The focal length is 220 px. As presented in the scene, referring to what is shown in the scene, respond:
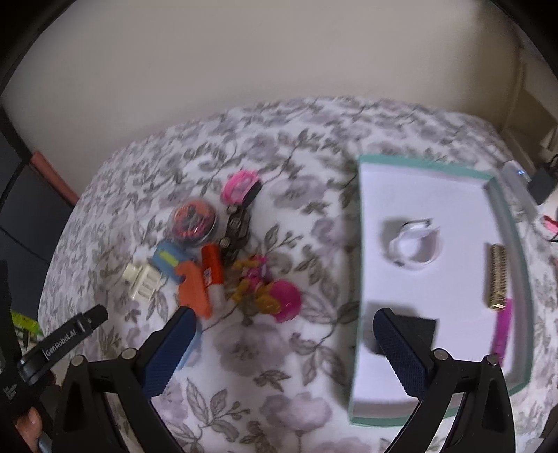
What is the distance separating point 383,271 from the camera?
0.203 m

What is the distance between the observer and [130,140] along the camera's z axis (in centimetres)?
57.4

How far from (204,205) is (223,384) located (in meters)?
0.215

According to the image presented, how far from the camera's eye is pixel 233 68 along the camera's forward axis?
36.4 centimetres

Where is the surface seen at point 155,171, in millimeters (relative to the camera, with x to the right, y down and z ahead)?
(-284, -166, 398)

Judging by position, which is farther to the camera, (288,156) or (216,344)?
(288,156)

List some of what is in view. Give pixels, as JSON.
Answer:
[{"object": "teal-rimmed box", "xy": [362, 278]}]

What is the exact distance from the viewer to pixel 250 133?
1.210ft

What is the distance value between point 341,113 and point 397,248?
302 millimetres

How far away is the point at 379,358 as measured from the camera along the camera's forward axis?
165 millimetres

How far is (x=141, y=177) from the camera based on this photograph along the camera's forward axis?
40.5 centimetres

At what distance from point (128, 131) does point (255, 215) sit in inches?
27.19

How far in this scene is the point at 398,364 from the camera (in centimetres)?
7.4

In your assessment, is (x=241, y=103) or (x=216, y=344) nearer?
(x=216, y=344)

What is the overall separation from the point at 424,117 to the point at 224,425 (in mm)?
589

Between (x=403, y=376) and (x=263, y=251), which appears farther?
(x=263, y=251)

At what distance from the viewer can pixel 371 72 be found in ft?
1.058

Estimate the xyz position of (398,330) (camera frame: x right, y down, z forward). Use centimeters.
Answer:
(5.1, 3.7, 8.0)
